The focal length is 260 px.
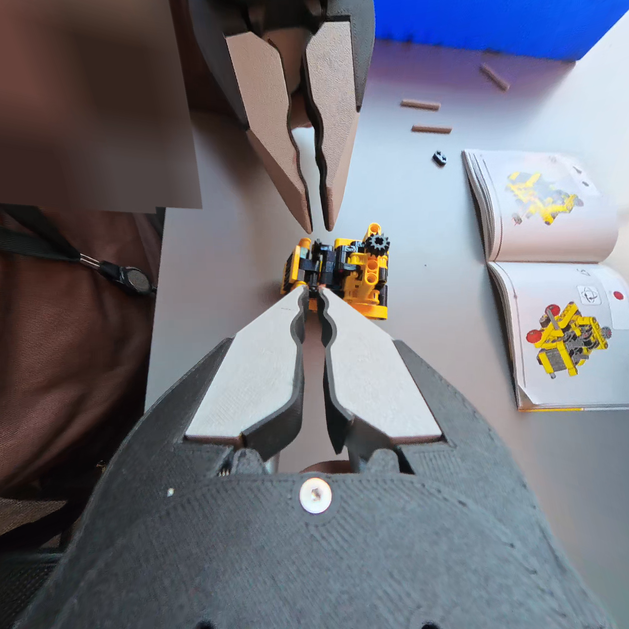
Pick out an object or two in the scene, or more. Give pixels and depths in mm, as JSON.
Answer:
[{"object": "blue bin", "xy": [493, 24], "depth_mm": 275}, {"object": "small black link", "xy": [440, 157], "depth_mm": 248}, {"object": "open instruction booklet", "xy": [544, 211], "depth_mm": 219}]

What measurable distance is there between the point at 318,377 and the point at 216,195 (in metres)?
0.178

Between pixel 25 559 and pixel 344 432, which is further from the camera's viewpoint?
pixel 25 559

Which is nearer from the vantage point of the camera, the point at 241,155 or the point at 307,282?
the point at 307,282

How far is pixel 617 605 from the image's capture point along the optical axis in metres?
0.162

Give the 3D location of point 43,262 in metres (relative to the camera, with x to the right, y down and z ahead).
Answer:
(-0.203, -0.039, 0.198)

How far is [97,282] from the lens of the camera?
233 millimetres

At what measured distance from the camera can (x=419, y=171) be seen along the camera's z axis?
24.9cm

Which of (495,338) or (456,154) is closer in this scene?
(495,338)

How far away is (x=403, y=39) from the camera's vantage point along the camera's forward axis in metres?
0.295

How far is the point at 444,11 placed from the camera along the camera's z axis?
268 mm

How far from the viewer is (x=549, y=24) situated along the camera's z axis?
0.270 metres

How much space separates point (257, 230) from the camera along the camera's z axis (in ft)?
0.730

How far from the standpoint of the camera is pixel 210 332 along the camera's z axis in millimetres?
196

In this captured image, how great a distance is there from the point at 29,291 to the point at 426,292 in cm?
29.6

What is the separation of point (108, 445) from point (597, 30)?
0.680m

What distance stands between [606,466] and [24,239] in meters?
0.432

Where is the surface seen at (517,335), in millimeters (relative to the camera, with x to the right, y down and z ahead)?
(152, 16, 197)
